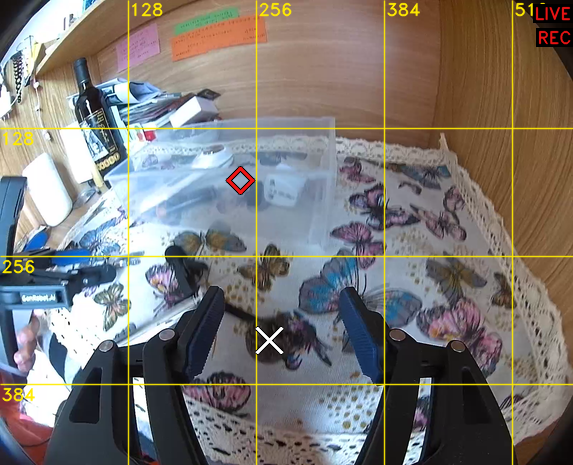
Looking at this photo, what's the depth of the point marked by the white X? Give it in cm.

The point marked by the white X is at a depth of 13.8 centimeters.

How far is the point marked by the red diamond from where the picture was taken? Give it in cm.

From the viewpoint of this photo, the point marked by the red diamond is 16.4 centimeters away.

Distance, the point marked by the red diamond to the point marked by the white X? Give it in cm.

From the point marked by the red diamond to the point marked by the white X it is 11.9 centimeters.

